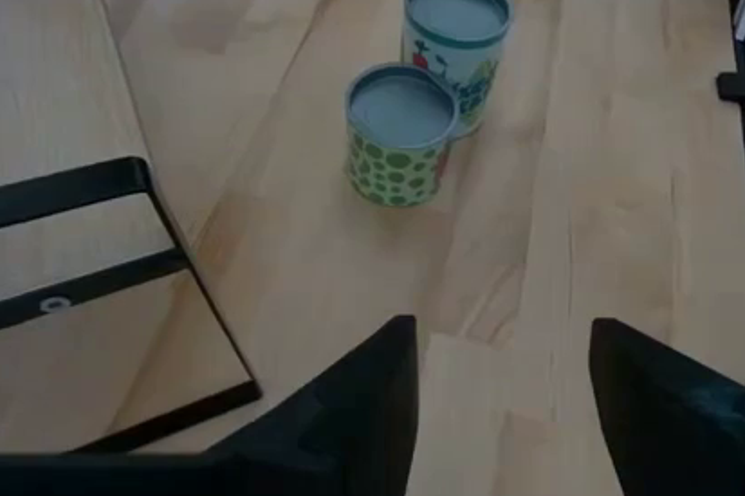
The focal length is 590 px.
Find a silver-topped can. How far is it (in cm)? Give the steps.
Position in the image: (459, 8)
Opposite edges: (403, 37), (497, 64)
Span in pixels = sqrt((497 - 403)**2 + (64 - 37)**2) = 98 px
Actual span ~ 5.7 cm
Distance = focal length * actual span / span in pixels = 590 * 5.7 / 98 = 34.3 cm
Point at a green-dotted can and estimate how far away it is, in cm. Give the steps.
Position in the image: (403, 103)
Opposite edges: (402, 65), (402, 204)
Span in pixels = 204 - 65 = 139 px
Actual span ~ 8.2 cm
Distance = focal length * actual span / span in pixels = 590 * 8.2 / 139 = 34.8 cm
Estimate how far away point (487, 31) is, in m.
0.34
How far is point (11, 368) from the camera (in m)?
0.28
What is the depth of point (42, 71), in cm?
19.2
